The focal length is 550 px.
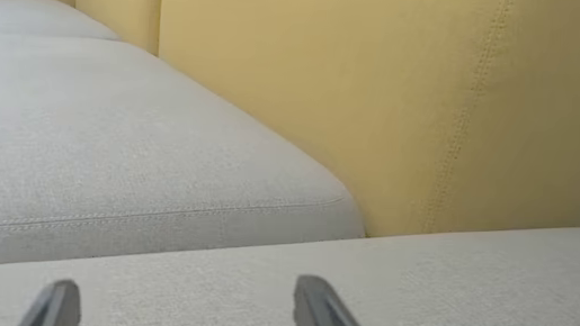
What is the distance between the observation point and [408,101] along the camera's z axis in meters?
0.73

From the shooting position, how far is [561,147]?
73.7cm

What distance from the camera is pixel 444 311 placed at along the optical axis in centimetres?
37.8

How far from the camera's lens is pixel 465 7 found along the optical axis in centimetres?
67.3

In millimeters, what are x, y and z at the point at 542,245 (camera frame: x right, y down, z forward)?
(229, 79, 551)

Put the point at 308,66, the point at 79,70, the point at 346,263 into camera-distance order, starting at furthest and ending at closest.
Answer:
the point at 79,70 → the point at 308,66 → the point at 346,263

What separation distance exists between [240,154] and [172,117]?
0.465ft

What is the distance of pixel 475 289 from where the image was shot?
42.3 centimetres

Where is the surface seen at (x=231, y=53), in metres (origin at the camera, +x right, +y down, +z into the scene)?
(-0.121, -0.219, 1.154)

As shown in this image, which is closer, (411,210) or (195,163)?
(195,163)

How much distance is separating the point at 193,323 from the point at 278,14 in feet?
2.49

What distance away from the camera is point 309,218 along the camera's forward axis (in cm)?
66.7

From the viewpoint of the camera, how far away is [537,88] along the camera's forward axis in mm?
687

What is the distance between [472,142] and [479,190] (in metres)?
0.06

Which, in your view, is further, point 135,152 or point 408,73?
point 408,73

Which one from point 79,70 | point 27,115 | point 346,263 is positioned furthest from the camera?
point 79,70

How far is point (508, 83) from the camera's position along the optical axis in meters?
0.67

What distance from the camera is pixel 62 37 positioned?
1.49 m

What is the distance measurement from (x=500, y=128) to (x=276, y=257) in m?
0.37

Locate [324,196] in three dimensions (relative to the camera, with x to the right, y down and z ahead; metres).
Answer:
(0.041, 0.042, 0.703)

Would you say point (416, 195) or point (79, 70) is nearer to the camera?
point (416, 195)

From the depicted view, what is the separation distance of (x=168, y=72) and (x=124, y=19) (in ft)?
2.50

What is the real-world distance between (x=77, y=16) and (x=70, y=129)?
1469 millimetres
